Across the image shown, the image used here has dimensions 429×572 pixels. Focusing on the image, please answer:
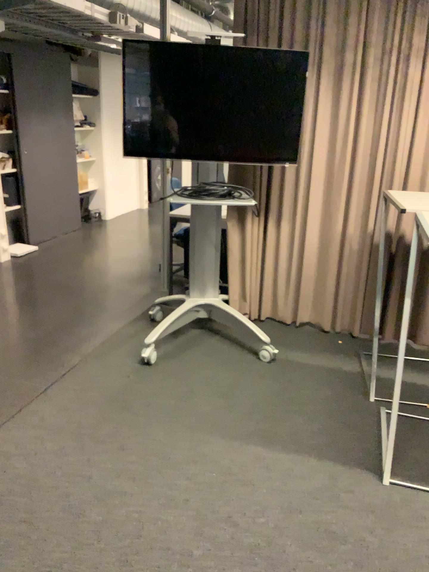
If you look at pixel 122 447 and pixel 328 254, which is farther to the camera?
pixel 328 254

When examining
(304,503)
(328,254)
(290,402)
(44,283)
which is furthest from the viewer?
(44,283)

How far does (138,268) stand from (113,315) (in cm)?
122

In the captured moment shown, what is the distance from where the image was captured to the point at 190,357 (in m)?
3.11

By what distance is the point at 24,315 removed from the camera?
365 cm

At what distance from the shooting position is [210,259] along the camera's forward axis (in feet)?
11.0

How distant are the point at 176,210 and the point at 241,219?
489mm

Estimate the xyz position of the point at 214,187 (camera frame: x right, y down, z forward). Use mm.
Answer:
(6, -577, 3004)

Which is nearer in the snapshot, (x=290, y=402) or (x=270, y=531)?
(x=270, y=531)

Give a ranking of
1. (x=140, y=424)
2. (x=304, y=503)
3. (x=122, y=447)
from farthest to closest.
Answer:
(x=140, y=424) > (x=122, y=447) > (x=304, y=503)

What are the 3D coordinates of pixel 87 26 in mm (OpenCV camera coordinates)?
(-1036, -2071, 3922)

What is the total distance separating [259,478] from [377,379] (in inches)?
43.2

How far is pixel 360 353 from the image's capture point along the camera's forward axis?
327 centimetres

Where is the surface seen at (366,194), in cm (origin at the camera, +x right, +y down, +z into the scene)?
(103, -57, 321)

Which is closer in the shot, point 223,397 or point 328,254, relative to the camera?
point 223,397

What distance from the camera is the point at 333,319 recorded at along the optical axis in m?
3.50

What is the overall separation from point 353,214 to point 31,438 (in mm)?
2402

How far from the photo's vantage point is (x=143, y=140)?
9.56 feet

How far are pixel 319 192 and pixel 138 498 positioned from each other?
2261mm

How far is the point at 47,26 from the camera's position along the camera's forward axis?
4012mm

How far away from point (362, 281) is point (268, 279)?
668mm

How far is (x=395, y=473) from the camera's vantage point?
214 centimetres

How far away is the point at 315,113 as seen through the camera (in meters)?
3.17
